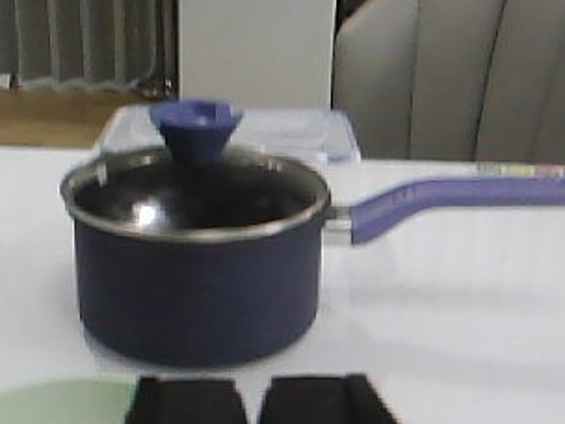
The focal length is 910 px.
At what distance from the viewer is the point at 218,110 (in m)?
0.580

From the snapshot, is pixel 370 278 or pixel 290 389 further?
pixel 370 278

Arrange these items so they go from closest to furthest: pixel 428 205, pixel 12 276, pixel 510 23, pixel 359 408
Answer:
pixel 359 408, pixel 428 205, pixel 12 276, pixel 510 23

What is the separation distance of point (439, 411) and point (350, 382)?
1.411 feet

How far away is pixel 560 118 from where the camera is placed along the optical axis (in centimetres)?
146.1

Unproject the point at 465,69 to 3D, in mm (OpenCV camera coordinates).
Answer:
(314, -244, 1590)

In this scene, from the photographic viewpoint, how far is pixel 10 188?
82.2 centimetres

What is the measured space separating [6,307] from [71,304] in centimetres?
4.4

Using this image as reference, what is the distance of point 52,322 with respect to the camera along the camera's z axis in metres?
0.601

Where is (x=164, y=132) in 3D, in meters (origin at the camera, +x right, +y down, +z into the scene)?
(-0.073, -0.049, 0.563)

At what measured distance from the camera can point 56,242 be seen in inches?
28.22

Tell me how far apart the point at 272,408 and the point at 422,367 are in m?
0.474

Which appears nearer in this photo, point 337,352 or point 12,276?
point 337,352

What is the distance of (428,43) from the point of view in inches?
62.74

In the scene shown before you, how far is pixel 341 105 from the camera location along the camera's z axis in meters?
1.598

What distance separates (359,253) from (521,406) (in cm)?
21.7

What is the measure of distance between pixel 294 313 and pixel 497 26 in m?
1.127

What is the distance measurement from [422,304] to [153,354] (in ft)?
0.671

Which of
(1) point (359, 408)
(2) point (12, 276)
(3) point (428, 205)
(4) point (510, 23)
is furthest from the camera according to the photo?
(4) point (510, 23)

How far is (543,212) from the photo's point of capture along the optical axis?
0.820 m

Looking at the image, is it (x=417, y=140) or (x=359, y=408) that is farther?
(x=417, y=140)

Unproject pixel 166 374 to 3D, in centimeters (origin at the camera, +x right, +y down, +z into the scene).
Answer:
(-6.9, 9.7, 54.2)

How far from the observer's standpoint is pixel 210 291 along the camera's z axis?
527 mm
